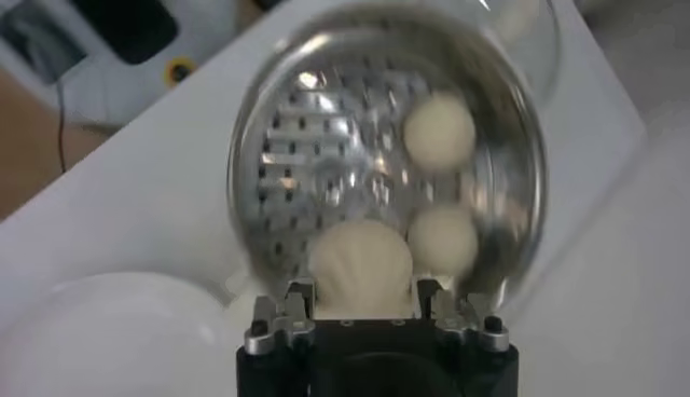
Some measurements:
**Question:** how far away is the point at (161, 377) from the camera in this shot
I need it in mm.
**Answer:** 432 mm.

**Question:** Say the depth of the point at (83, 279). I need it in mm.
**Answer:** 395 mm.

**Question:** i need the depth for the point at (211, 163)
I need it in mm.
**Answer:** 454 mm.

**Question:** how far the point at (559, 337) from the point at (622, 177)
I need it in mm.
**Answer:** 340 mm.

**Question:** Depth of the point at (118, 292) from the viewer, in mm?
**Answer:** 410 mm.

**Question:** I want to know how far the point at (211, 163) is from the point at (83, 279). I need it in mm.
**Answer:** 193 mm.

**Question:** Depth reading at the point at (23, 201), in mm?
**Answer:** 997 mm.

**Question:** What distance is the point at (559, 337) from the camera at, in mm?
**Answer:** 539 mm.

